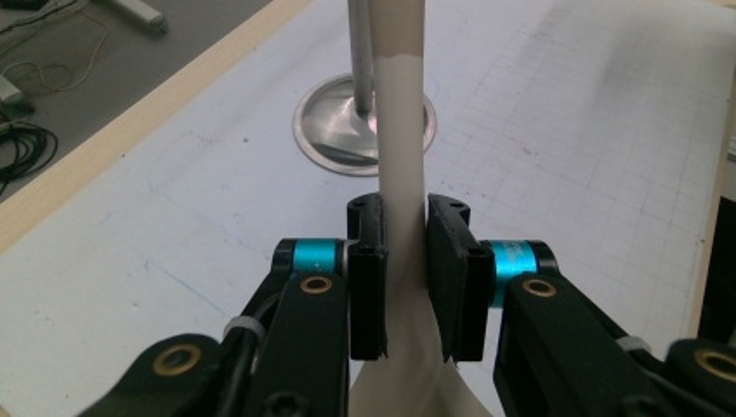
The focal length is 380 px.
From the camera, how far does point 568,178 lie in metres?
0.355

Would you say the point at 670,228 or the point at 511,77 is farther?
the point at 511,77

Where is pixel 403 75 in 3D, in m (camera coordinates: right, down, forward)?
(0.009, -0.034, 0.097)

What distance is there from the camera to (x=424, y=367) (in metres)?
0.109

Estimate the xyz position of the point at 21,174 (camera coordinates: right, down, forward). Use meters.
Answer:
(-1.088, -0.106, 1.174)

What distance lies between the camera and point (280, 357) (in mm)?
53

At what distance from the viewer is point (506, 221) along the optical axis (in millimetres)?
333

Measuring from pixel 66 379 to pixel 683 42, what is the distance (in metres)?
0.713

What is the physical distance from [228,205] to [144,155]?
0.377 ft

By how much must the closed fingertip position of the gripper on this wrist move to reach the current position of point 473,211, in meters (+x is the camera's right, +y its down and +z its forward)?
(0.084, -0.005, 0.225)

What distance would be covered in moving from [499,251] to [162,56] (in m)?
1.710

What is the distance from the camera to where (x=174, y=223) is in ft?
1.100

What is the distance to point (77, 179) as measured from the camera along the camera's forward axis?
38.1cm

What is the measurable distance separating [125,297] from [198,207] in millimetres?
93

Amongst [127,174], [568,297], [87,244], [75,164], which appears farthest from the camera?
[75,164]

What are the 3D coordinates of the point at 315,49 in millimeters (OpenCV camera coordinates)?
(-65, -195, 461)

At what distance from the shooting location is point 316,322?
0.060 meters

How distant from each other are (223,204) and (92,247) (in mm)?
114

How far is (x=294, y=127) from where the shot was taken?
0.390 m

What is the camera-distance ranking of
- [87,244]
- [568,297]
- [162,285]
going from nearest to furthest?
[568,297] → [162,285] → [87,244]

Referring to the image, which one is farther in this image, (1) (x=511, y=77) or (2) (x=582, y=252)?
(1) (x=511, y=77)

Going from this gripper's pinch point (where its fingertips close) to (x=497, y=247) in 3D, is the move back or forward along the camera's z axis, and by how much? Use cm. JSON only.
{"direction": "back", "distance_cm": 3.2}

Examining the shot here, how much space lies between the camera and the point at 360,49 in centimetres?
31.9

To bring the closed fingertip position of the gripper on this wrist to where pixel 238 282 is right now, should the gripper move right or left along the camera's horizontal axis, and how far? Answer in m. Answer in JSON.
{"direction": "left", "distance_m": 0.115}

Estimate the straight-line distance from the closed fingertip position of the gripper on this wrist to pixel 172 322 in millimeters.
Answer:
251

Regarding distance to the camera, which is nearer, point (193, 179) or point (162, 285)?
point (162, 285)

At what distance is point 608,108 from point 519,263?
41.3 cm
